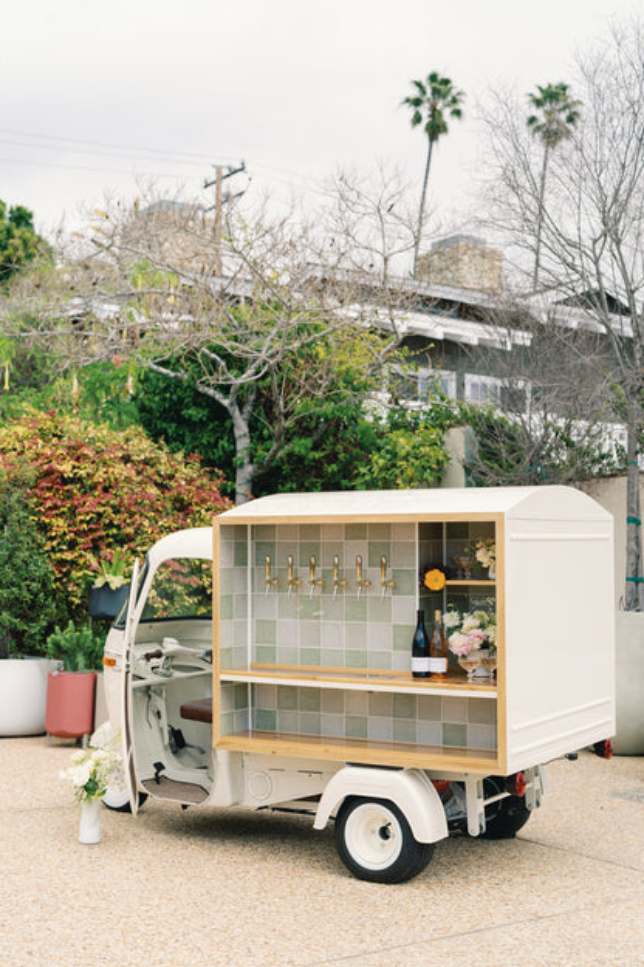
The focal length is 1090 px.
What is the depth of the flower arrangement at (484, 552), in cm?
583.6
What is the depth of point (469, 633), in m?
5.711
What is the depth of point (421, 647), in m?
5.719
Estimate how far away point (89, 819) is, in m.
6.105
